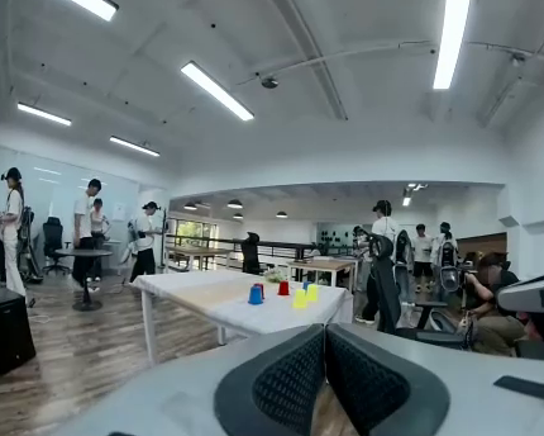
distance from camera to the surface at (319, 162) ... 323 cm
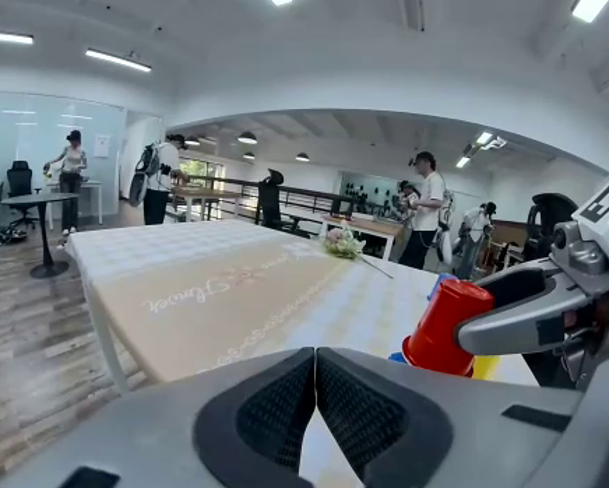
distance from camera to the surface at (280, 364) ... 9 cm
